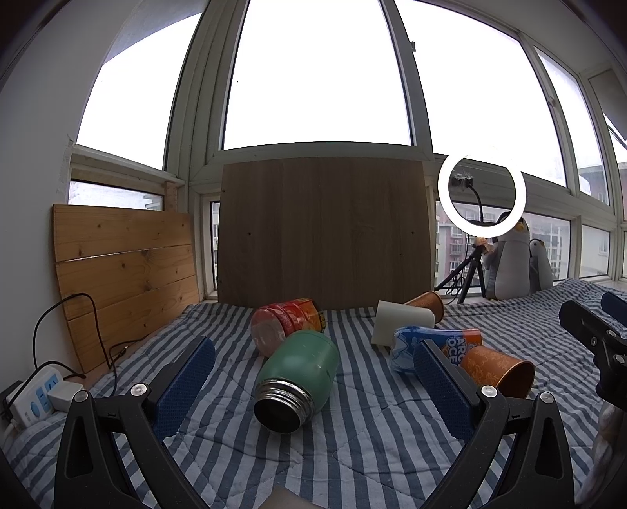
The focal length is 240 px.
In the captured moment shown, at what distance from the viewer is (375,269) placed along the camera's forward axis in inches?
22.67

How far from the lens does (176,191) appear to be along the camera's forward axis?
23.44 inches

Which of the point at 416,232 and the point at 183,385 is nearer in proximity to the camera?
the point at 183,385

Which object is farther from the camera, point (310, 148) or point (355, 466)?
point (310, 148)

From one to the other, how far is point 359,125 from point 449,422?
0.742m

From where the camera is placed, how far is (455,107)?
0.597 m

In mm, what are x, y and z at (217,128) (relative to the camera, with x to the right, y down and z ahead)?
(-305, -433, 620)

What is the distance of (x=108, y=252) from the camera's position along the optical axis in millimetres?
324

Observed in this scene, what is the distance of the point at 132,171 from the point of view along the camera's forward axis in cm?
40.0

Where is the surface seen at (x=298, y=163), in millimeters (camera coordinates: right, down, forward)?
(-44, -272, 591)

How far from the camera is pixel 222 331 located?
1.449ft

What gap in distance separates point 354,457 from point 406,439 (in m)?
0.054

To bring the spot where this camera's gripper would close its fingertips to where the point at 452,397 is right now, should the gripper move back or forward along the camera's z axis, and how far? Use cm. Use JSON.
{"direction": "back", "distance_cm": 6.4}

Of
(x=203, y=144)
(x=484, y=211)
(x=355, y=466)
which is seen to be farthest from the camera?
(x=203, y=144)

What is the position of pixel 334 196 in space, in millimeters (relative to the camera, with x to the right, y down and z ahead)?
(50, -176, 585)

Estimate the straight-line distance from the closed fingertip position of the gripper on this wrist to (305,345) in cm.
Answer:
13.5

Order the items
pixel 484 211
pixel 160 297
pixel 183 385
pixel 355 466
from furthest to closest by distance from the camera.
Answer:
1. pixel 484 211
2. pixel 160 297
3. pixel 355 466
4. pixel 183 385

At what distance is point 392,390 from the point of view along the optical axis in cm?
25.8

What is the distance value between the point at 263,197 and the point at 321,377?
0.491 meters

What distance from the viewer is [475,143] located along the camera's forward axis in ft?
1.492

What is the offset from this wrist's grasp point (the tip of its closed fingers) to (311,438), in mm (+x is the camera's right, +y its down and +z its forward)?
(-3, 128, 56)

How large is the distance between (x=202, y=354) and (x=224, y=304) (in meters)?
0.491

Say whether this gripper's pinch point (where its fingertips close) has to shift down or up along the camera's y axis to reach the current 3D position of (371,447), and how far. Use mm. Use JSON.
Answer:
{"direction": "down", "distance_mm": 130}

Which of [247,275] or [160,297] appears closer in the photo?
[160,297]

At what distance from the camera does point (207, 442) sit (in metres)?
0.167

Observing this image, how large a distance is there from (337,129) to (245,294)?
538 mm

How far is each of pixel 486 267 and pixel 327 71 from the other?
2.670 feet
